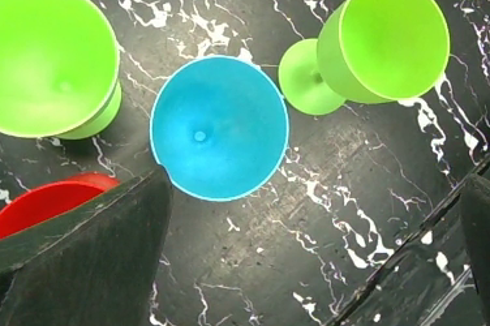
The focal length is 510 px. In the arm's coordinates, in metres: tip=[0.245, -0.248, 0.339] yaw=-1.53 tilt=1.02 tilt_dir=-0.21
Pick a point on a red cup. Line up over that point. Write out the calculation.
Red cup: at (48, 201)
Going straight down, the gripper lands at: (203, 174)
Error right in the picture ≈ -0.090 m
Error up in the picture ≈ -0.014 m
Picture right, in the arm's axes = (cos(yaw), sin(yaw)) = (cos(-1.53), sin(-1.53)) = (0.041, -0.999)
Picture up, in the arm's axes = (-sin(yaw), cos(yaw)) = (0.999, 0.041)
Move = error right × picture right + error up × picture up = -0.090 × (0.041, -0.999) + (-0.014) × (0.999, 0.041) = (-0.018, 0.089) m
New position = tip + move = (0.245, -0.248) + (-0.018, 0.089) = (0.227, -0.159) m
Length of the move = √((-0.018)² + 0.089²) = 0.091 m
Lined up already (within 0.02 m)? 0.091 ≥ 0.02, so no
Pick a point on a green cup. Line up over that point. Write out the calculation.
Green cup: at (31, 48)
Going straight down, the gripper lands at: (203, 174)
Error right in the picture ≈ -0.109 m
Error up in the picture ≈ 0.079 m
Picture right, in the arm's axes = (cos(yaw), sin(yaw)) = (cos(-1.53), sin(-1.53)) = (0.041, -0.999)
Picture up, in the arm's axes = (-sin(yaw), cos(yaw)) = (0.999, 0.041)
Move = error right × picture right + error up × picture up = -0.109 × (0.041, -0.999) + 0.079 × (0.999, 0.041) = (0.074, 0.112) m
New position = tip + move = (0.245, -0.248) + (0.074, 0.112) = (0.319, -0.136) m
Length of the move = √(0.074² + 0.112²) = 0.134 m
Lined up already (within 0.02 m)? 0.134 ≥ 0.02, so no
